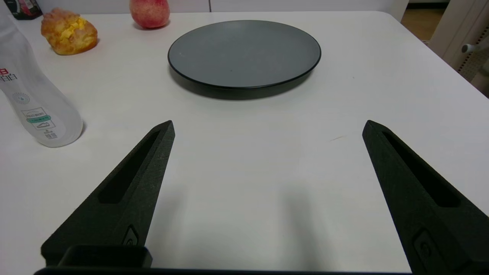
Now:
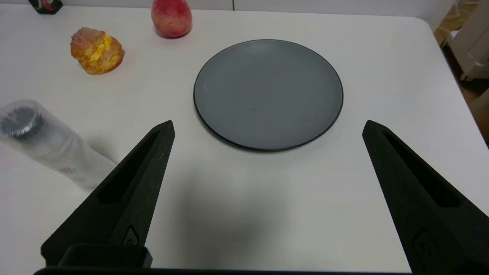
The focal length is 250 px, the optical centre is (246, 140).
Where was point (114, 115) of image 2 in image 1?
[81, 82]
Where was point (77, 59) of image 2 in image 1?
[46, 36]
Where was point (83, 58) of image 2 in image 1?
[53, 34]
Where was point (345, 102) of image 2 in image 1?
[325, 63]
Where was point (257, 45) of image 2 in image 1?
[233, 26]
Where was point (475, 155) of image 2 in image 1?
[463, 94]
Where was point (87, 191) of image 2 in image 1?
[33, 132]
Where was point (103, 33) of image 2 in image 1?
[78, 15]
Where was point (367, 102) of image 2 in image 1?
[346, 63]
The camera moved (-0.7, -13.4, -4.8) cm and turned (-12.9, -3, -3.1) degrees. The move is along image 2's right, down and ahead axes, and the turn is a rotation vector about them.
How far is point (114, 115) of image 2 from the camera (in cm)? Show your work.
In image 1: (81, 82)
Lens distortion: small
With the camera's turn undone = (81, 82) rotated by (12.9, 3, 3.1) degrees = (91, 12)
Parallax in y = 12 − 115 = -103 px
Pixels from centre = 12 − 140 = -128 px
Depth = (focal length × move down − pixels from centre × move ahead) / parallax = (250 × (-13.4) − (-128) × (-4.8)) / (-103) = (-3350 − 614.4) / (-103) = -3964.4 / (-103) = 38.5 cm
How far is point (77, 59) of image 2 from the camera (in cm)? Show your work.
In image 1: (46, 36)
Lens distortion: small
With the camera's turn undone = (46, 36) rotated by (12.9, 3, 3.1) degrees = (50, -44)
Parallax in y = -44 − 59 = -103 px
Pixels from centre = -44 − 140 = -184 px
Depth = (focal length × move down − pixels from centre × move ahead) / parallax = (250 × (-13.4) − (-184) × (-4.8)) / (-103) = (-3350 − 883.2) / (-103) = -4233.2 / (-103) = 41.1 cm
